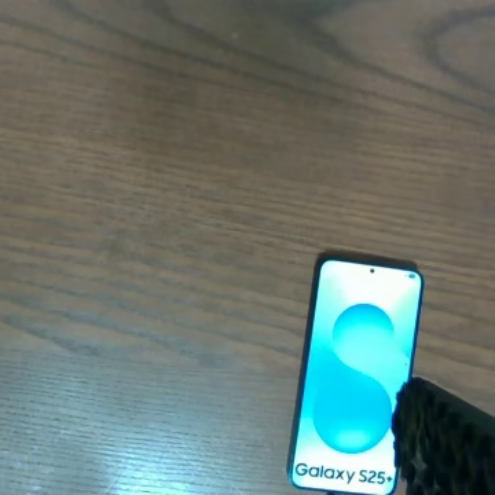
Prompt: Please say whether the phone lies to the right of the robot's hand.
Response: yes

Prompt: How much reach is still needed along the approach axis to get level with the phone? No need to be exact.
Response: 18 cm

